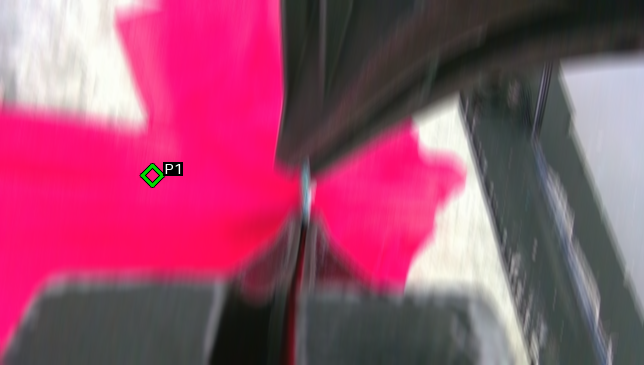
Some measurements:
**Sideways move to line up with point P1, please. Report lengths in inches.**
left by 4.0

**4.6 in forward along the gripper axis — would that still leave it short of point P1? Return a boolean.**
False

